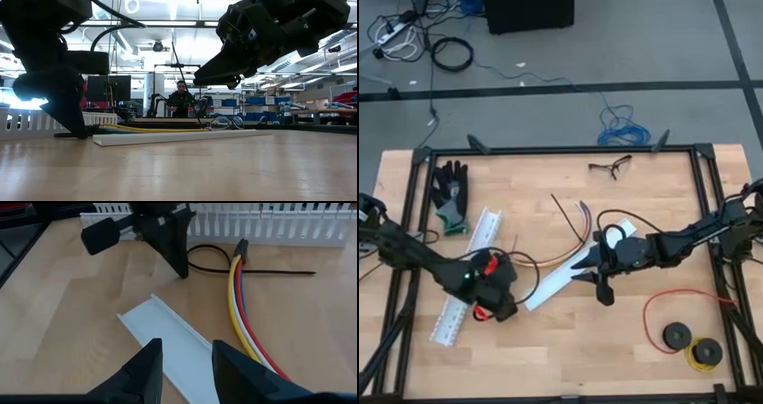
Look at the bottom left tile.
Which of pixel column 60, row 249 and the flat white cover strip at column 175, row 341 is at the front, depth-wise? The flat white cover strip at column 175, row 341 is closer.
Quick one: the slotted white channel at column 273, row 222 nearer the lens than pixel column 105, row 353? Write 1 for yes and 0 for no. 0
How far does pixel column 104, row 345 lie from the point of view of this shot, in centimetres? The camera is 24.2 cm from pixel column 104, row 345.
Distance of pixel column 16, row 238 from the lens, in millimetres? I'd estimate 475 mm.
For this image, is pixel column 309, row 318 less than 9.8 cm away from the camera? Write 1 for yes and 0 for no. 0
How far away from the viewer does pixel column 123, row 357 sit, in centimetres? Around 22.9 cm.
